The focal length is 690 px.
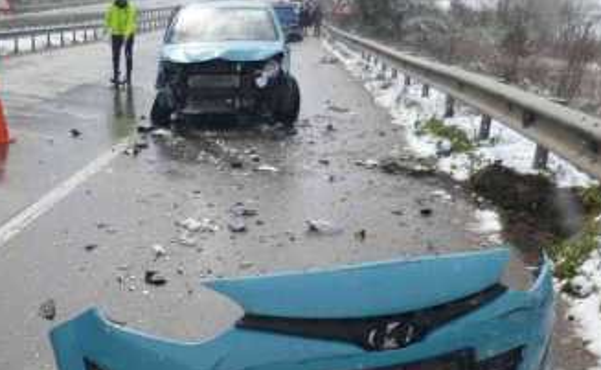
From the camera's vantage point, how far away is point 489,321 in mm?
2404

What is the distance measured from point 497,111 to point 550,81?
4.85 m

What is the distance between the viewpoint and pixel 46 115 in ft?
36.0

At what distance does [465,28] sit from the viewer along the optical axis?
1222 inches

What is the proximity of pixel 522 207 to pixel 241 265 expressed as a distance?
2.73 meters

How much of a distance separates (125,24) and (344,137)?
7570mm

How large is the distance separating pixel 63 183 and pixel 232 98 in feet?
11.0

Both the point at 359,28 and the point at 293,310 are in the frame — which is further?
the point at 359,28

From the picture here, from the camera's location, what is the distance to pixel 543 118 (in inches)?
244

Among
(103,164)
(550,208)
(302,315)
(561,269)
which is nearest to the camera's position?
(302,315)

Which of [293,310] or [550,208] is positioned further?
[550,208]

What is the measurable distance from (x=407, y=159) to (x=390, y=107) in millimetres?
4951

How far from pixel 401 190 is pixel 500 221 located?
124 centimetres

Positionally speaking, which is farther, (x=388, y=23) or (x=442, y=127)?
(x=388, y=23)

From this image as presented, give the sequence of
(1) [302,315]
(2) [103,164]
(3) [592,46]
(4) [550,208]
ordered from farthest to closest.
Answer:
(3) [592,46] > (2) [103,164] > (4) [550,208] > (1) [302,315]

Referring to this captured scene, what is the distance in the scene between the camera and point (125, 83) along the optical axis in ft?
51.6

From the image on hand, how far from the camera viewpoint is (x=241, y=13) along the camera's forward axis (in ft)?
35.6

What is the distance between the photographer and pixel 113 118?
35.4 feet

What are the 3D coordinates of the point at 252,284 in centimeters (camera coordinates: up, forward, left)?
(-32, 229, 16)

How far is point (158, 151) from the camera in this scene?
8.34 metres

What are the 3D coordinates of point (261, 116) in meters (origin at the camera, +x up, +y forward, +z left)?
(1.04, 10.37, 0.59)

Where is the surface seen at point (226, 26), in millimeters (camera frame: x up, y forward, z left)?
(2464, 10515, 1147)

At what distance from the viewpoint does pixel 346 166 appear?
7.79m
